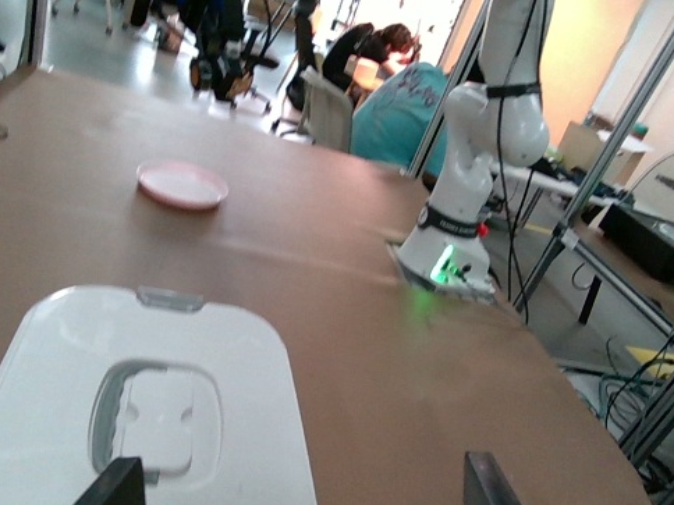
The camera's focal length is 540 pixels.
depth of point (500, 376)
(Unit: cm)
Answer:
approx. 93.4 cm
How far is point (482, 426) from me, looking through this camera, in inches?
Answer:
approx. 31.3 in
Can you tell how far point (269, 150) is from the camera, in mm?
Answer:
approx. 1563 mm
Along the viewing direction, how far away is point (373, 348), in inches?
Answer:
approx. 34.4 in
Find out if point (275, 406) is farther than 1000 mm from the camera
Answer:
no
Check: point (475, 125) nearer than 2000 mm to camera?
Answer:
yes
